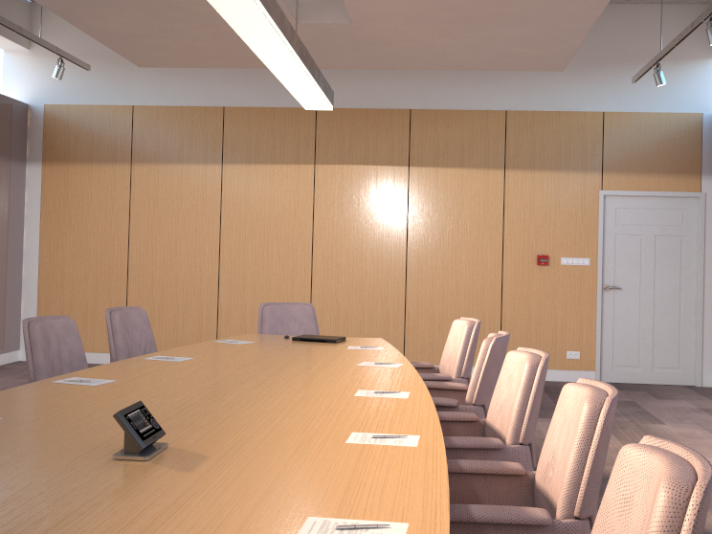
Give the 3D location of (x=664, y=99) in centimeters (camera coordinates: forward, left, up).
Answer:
(937, -345, 188)

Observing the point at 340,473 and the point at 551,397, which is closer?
the point at 340,473

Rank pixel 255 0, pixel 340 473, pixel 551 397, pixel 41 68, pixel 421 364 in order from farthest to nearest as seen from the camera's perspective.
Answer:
pixel 41 68 > pixel 551 397 > pixel 421 364 > pixel 255 0 > pixel 340 473

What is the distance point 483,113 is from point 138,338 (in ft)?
17.1

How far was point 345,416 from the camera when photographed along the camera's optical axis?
126 inches

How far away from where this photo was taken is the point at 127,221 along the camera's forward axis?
998 centimetres

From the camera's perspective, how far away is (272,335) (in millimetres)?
6255

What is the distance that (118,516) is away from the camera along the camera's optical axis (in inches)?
76.9

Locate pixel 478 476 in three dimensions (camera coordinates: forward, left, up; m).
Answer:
(3.06, -0.44, -0.75)

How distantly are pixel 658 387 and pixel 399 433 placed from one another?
7.15 metres

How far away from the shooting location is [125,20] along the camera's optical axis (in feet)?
21.2

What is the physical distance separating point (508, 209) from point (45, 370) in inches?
239

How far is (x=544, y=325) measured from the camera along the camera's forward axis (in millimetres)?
9527

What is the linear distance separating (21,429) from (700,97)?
27.9 ft

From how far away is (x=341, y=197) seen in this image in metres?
9.73

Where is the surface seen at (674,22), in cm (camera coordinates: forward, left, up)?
(935, -356, 274)

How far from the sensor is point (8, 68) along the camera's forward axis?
10104 mm

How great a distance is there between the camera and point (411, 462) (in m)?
2.52

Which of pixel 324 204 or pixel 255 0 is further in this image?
pixel 324 204

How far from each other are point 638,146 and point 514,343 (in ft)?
8.54

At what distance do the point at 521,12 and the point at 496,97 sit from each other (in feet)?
12.0

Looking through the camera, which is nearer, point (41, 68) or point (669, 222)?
point (669, 222)

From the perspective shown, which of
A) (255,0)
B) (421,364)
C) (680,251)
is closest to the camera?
(255,0)
